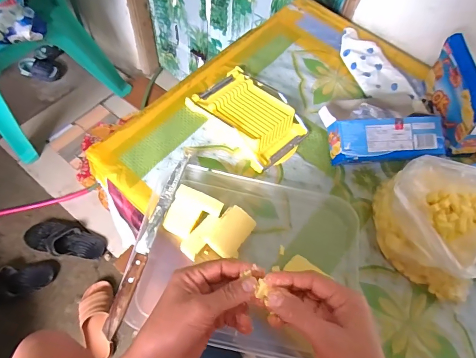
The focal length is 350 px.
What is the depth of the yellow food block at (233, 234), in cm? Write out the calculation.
Edges: (244, 211), (217, 254)
Real size parallel to the image plane ≈ 7.3 cm
Size in pixels = √((244 - 217)² + (254 - 211)²) = 51 px
Distance from the camera = focal length × real size / size in pixels = 350 × 7.3 / 51 = 50.1 cm
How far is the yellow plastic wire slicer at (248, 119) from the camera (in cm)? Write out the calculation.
Edges: (214, 84), (291, 156)
Real size parallel to the image plane ≈ 18.4 cm
Size in pixels = √((291 - 214)² + (156 - 84)²) = 105 px
Distance from the camera = focal length × real size / size in pixels = 350 × 18.4 / 105 = 61.3 cm
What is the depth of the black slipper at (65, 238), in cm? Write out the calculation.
Edges: (24, 233), (107, 242)
Real size parallel to the image plane ≈ 29.3 cm
Size in pixels = √((107 - 24)² + (242 - 233)²) = 83 px
Distance from the camera = focal length × real size / size in pixels = 350 × 29.3 / 83 = 123.6 cm
